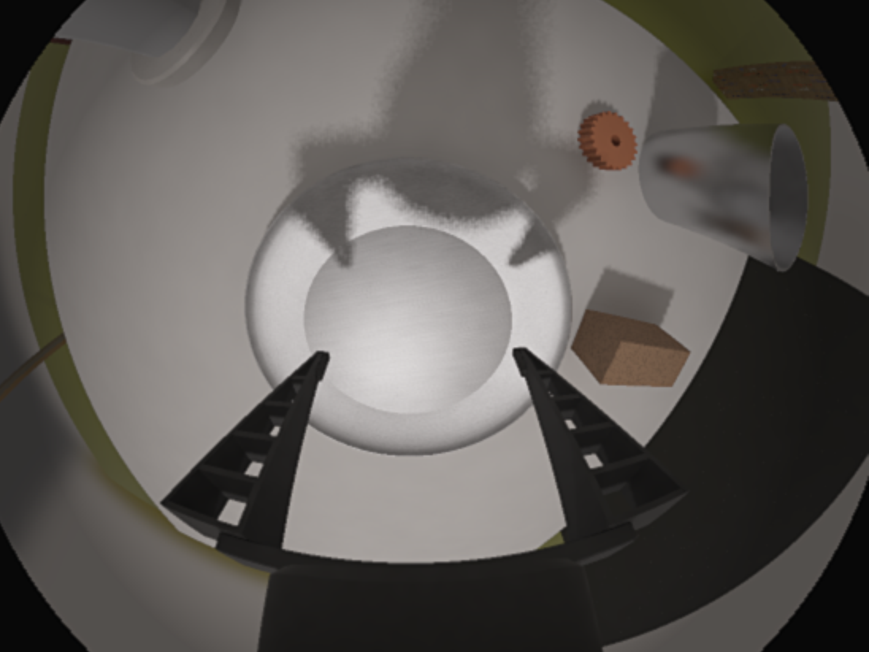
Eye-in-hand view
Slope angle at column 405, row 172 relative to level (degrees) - 27 deg
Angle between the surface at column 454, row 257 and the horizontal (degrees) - 0 deg
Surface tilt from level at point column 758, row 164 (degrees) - 88 deg
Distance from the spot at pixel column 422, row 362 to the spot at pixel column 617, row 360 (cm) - 12 centimeters
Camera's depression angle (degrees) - 63 deg
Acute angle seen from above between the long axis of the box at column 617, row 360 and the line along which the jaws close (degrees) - 10 deg
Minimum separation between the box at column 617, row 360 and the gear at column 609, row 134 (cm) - 9 centimeters
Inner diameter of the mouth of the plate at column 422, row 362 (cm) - 20 centimeters
